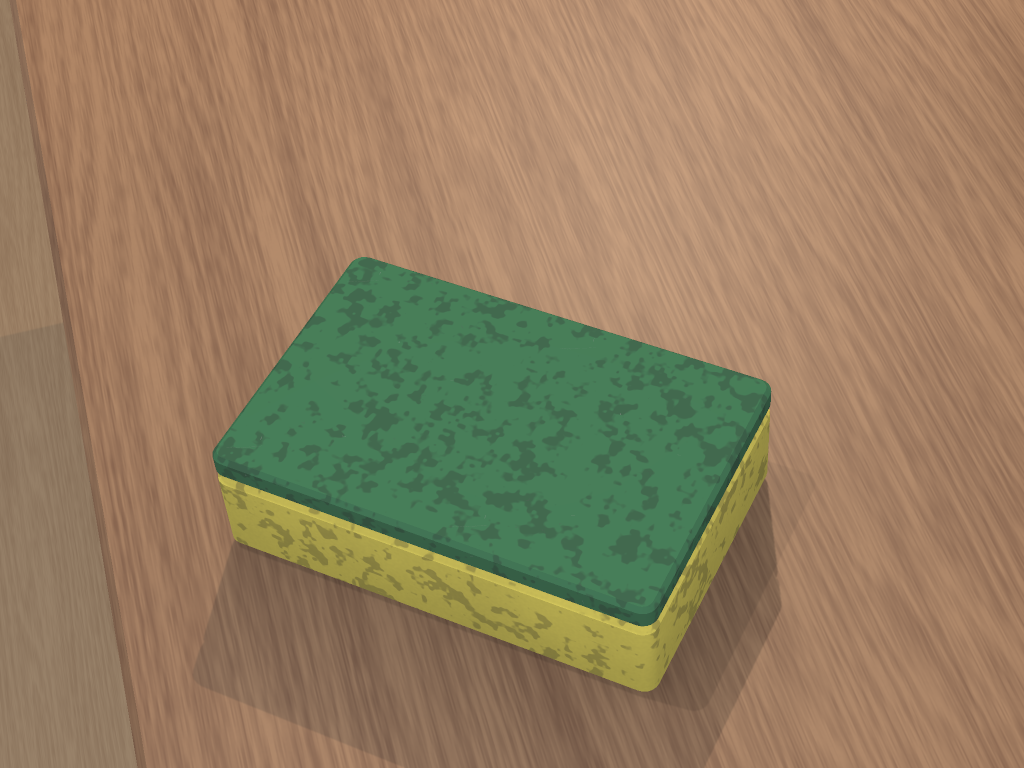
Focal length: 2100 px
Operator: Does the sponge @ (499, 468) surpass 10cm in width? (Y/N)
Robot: N
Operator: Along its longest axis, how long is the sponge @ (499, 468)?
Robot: 10.3cm
